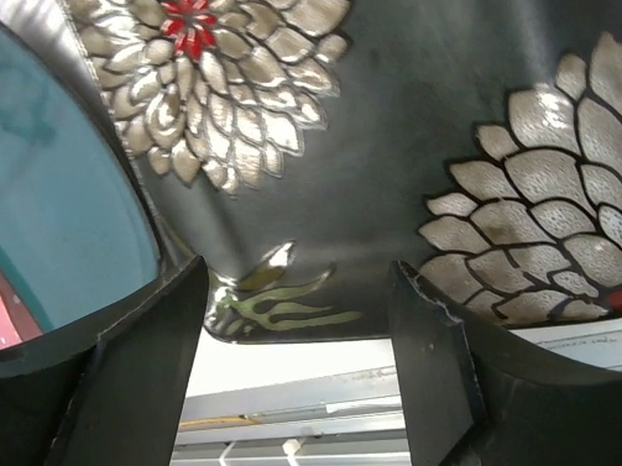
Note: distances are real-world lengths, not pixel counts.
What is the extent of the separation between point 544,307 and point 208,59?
0.155 m

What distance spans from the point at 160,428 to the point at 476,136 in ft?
0.394

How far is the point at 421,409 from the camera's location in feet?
0.344

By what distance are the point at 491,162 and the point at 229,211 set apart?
4.53 inches

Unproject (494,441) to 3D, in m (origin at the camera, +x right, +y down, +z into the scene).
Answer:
(0.024, 0.027, 0.063)

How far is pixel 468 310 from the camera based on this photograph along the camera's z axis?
0.103 m

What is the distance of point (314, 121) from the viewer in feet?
0.595

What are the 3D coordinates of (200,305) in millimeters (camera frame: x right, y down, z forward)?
(-32, 21, 143)

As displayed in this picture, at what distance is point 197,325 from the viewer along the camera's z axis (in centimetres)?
14.0

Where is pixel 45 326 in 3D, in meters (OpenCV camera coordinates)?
(-0.187, 0.066, 0.342)

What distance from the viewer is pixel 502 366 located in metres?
0.070

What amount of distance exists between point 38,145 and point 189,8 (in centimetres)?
14.1

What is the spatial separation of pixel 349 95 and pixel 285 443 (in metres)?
0.203

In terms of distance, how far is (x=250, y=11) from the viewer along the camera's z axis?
7.01 inches

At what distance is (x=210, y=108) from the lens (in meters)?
0.205

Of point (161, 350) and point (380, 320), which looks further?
point (380, 320)

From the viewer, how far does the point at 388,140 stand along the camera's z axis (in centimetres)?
16.7

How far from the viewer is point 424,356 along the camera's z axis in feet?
0.334

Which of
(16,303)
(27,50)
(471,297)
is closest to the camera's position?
(471,297)

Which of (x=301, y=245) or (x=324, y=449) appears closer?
(x=301, y=245)

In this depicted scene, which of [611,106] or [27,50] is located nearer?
[611,106]

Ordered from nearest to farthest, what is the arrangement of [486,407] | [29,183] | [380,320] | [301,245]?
[486,407]
[380,320]
[301,245]
[29,183]

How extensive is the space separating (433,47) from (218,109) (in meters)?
0.095
